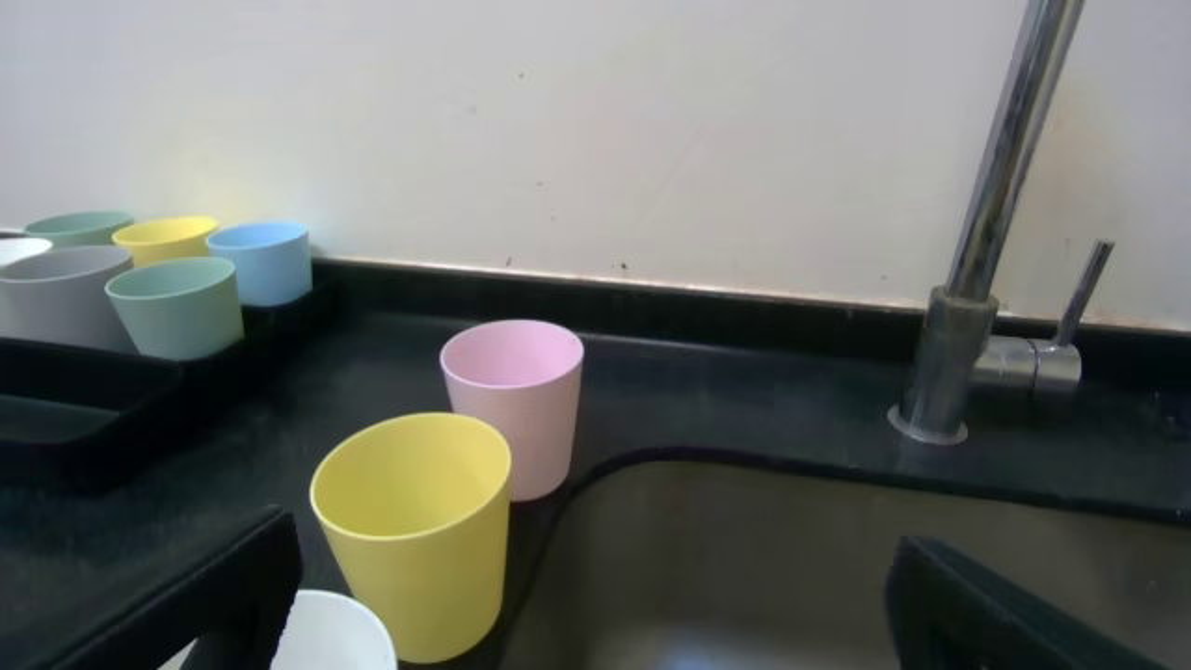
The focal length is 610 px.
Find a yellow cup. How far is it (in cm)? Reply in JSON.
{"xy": [412, 482], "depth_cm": 27.6}
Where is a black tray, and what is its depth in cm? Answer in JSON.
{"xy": [67, 419], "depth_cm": 41.6}
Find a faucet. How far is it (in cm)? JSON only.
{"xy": [964, 356], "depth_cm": 36.2}
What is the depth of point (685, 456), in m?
0.38
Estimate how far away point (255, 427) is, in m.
0.40
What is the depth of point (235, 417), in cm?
41.4
